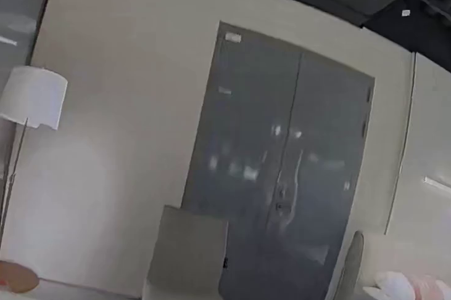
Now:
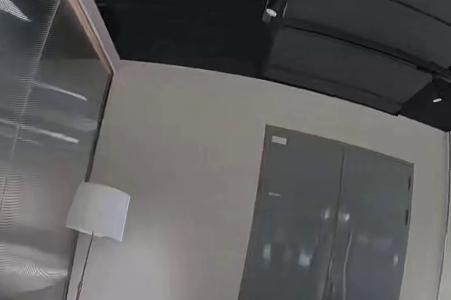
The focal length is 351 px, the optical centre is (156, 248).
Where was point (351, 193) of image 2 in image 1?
[306, 99]
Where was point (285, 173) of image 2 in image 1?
[237, 71]
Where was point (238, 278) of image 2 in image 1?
[183, 175]
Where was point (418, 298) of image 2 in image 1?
[371, 210]
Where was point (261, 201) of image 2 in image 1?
[210, 97]
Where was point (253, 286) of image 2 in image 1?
[199, 184]
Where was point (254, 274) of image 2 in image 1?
[200, 172]
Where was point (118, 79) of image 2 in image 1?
out of view
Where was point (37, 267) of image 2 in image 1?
out of view
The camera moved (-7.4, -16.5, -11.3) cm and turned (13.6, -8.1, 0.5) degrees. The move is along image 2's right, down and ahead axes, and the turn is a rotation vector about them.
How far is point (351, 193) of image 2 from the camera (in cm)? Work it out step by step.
In image 1: (306, 99)
Lens distortion: too large to triangulate
Depth ≈ 264.8 cm
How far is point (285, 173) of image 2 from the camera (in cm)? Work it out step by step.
In image 1: (237, 71)
Lens distortion: too large to triangulate
Depth ≈ 271.6 cm
